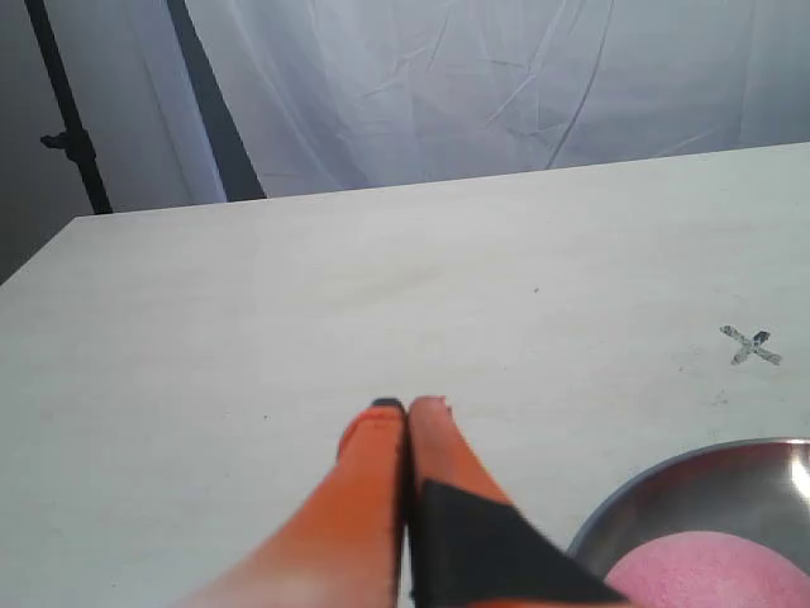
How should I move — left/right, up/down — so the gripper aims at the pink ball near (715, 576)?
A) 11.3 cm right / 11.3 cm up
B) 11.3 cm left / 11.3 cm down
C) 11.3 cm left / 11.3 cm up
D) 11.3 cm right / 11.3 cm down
D)
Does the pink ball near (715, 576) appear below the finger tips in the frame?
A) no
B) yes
B)
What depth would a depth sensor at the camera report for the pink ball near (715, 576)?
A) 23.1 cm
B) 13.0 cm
A)
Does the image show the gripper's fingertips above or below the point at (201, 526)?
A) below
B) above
B)
